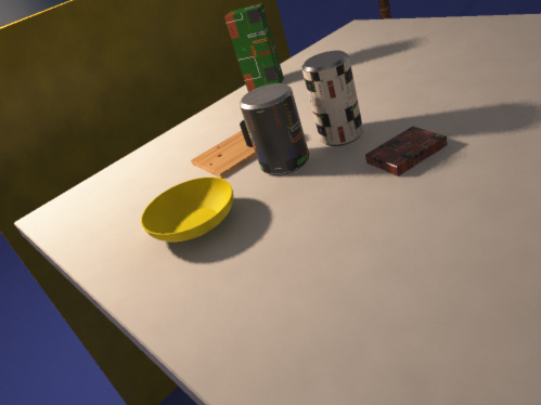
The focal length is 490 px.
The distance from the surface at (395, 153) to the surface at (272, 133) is 0.161m.
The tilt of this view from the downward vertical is 58°.
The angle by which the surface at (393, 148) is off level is 0°.
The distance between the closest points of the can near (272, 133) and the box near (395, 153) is 0.087m.
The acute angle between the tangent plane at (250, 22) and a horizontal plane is 90°.
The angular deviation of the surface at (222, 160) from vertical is 90°.
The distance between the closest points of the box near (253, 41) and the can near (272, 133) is 0.286m.
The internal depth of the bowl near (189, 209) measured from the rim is 0.031m.
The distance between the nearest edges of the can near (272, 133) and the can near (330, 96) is 0.027m.
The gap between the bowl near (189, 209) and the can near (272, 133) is 0.065m.
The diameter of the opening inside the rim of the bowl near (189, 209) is 0.121m.
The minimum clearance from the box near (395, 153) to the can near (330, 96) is 0.060m.
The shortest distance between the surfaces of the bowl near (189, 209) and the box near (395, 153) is 0.180m.
